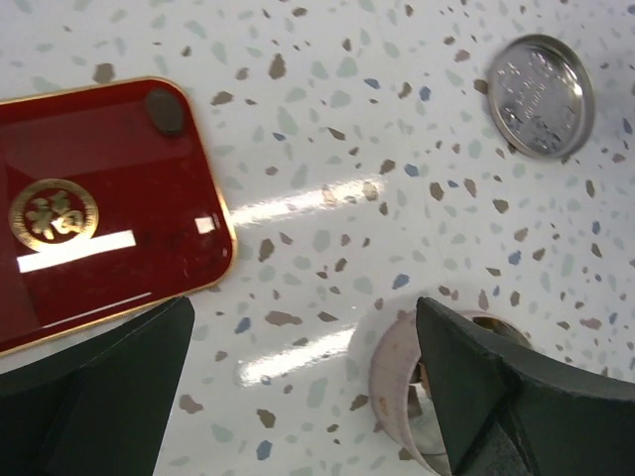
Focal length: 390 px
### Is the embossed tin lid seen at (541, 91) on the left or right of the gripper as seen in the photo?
right

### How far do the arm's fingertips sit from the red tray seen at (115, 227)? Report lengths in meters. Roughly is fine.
~0.21 m

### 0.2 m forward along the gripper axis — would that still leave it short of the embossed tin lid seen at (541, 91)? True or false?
true

